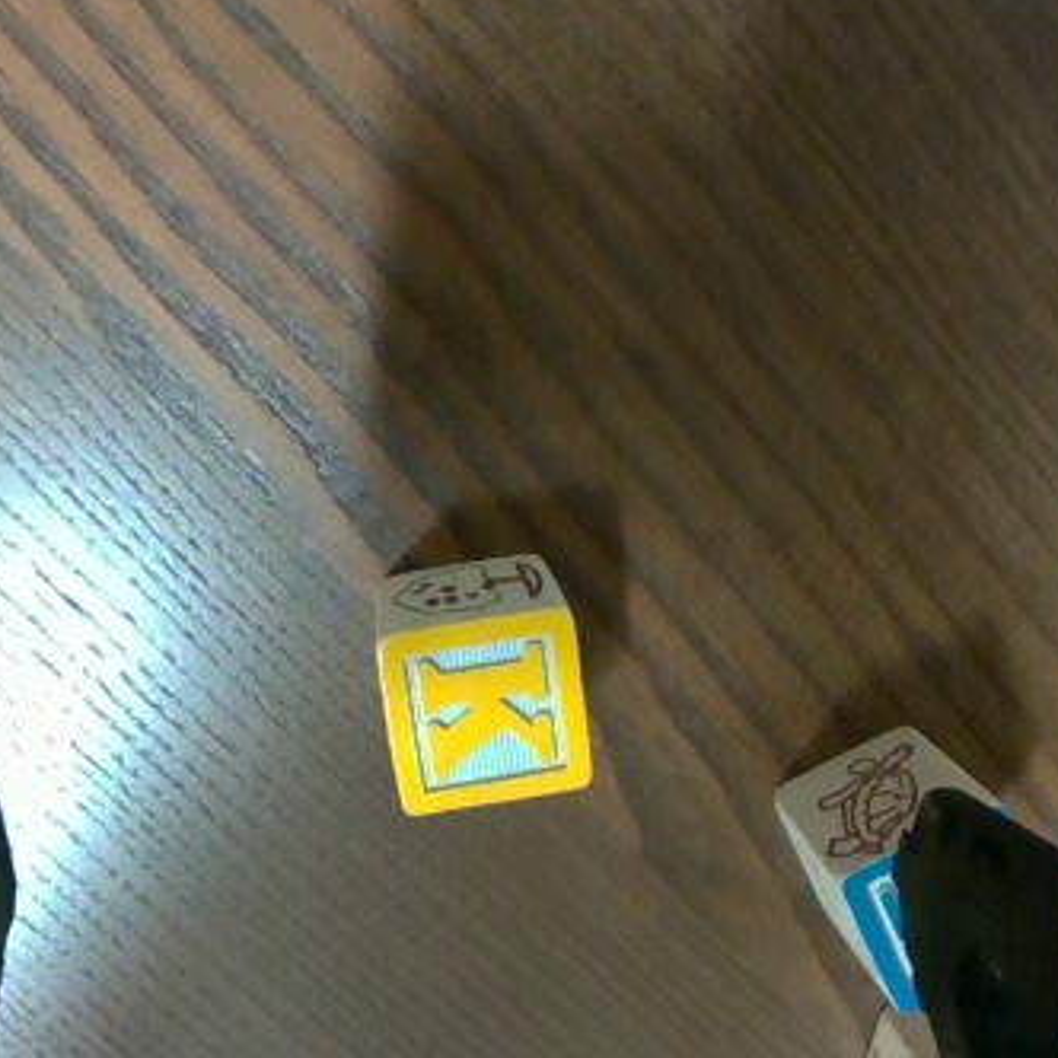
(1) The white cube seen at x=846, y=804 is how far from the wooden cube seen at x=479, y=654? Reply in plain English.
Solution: The distance from the wooden cube seen at x=479, y=654 to the white cube seen at x=846, y=804 is 7.9 cm.
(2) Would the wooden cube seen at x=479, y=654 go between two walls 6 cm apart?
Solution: yes
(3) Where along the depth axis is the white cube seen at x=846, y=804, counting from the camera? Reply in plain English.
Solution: From the lens, the white cube seen at x=846, y=804 is about 18.3 cm away.
